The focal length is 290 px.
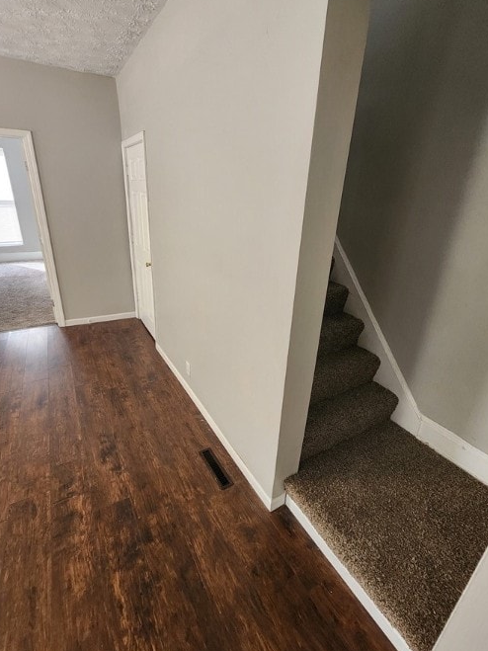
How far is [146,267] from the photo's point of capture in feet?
10.4

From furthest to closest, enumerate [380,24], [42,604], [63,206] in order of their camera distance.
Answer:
1. [63,206]
2. [380,24]
3. [42,604]

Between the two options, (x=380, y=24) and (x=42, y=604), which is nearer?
(x=42, y=604)

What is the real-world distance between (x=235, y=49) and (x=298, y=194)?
0.77 metres

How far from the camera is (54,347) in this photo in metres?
3.09

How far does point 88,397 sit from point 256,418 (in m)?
1.57

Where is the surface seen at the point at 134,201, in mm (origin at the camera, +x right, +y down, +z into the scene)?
(-1208, -1375, 3149)

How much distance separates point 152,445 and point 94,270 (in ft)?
8.02

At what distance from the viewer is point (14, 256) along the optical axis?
640 cm

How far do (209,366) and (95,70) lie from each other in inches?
123

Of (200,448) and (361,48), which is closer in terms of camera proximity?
(361,48)

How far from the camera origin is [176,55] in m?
1.72

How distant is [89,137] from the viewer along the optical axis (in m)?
3.01

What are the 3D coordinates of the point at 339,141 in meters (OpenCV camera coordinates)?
(0.32, -0.63, 1.01)

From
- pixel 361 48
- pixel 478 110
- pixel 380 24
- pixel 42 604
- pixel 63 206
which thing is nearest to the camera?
pixel 361 48

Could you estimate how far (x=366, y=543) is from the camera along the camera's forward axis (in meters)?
1.35

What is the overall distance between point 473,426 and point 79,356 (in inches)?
126

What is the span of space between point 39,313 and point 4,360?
1215mm

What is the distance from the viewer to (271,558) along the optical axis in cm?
140

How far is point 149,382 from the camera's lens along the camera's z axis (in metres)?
2.62

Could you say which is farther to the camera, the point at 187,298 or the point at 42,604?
the point at 187,298

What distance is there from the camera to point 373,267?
81.4 inches

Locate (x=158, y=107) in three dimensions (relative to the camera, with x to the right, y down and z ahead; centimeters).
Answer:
(-62, -159, 206)
